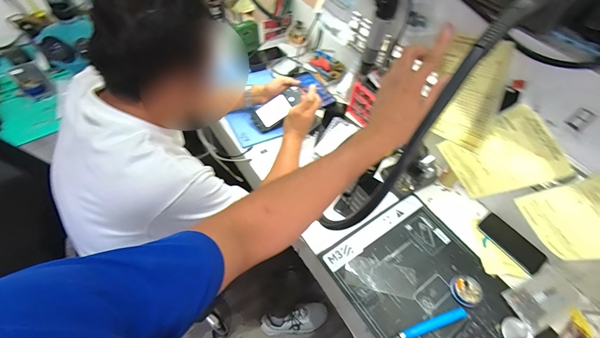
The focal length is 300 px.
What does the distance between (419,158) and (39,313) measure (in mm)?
746

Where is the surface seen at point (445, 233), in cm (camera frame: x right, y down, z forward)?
(37.3, 16.4, 77.6)

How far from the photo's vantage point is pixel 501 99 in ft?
1.27

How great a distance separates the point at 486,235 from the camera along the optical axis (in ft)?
2.57

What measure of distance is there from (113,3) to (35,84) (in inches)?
27.21

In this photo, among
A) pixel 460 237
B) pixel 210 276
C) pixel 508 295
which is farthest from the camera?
pixel 460 237

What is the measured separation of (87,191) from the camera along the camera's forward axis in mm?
527

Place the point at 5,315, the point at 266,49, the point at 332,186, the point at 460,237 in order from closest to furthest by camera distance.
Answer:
1. the point at 5,315
2. the point at 332,186
3. the point at 460,237
4. the point at 266,49

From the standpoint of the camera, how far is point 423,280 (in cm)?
69.8

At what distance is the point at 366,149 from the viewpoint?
1.408ft

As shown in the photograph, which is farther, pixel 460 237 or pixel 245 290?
pixel 245 290

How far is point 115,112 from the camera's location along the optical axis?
52.9cm

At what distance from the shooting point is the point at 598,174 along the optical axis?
340mm

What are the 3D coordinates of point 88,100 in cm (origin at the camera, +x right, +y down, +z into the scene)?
(-37.6, -12.2, 53.8)

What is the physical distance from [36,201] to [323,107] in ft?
2.88

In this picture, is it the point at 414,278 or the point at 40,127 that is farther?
the point at 40,127

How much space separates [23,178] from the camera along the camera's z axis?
2.641ft

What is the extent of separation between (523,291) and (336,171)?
59.2cm

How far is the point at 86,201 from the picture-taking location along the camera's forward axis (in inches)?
21.10

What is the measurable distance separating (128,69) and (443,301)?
0.76m

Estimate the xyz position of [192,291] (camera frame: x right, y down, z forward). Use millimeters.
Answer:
(-96, 109, 270)

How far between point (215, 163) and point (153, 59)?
2.194 ft

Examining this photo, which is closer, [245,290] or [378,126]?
[378,126]
